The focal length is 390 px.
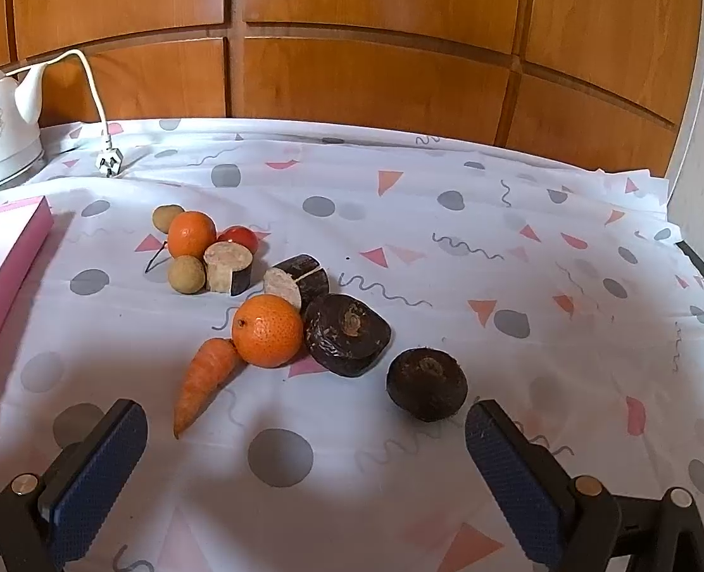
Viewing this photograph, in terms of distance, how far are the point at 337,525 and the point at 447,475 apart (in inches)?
2.31

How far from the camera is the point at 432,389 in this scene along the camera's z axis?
18.8cm

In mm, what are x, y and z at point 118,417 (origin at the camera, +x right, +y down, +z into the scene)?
(-60, 35, 85)

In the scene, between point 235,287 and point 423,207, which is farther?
point 423,207

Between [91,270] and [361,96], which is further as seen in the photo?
[361,96]

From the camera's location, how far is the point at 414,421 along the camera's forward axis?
19.3cm

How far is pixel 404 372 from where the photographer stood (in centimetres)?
19.5

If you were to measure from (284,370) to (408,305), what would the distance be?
101 millimetres

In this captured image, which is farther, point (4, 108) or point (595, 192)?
point (595, 192)

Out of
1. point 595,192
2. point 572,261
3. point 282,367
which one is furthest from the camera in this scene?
point 595,192

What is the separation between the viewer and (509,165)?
1.662 ft

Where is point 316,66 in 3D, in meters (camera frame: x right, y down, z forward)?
(-0.039, -0.288, 0.452)

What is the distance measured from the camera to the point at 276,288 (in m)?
0.24

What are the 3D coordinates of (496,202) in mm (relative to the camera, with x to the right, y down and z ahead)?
(159, -90, 400)

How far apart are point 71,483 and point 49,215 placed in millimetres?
330

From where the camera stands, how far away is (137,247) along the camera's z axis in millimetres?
274

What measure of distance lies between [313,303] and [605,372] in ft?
0.71

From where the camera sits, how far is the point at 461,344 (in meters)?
0.24

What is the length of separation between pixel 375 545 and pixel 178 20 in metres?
0.57

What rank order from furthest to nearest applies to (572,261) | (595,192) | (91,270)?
(595,192), (572,261), (91,270)

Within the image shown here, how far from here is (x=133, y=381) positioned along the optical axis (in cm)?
18.1

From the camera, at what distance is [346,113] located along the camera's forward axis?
49.5cm

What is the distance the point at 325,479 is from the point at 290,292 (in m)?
0.11
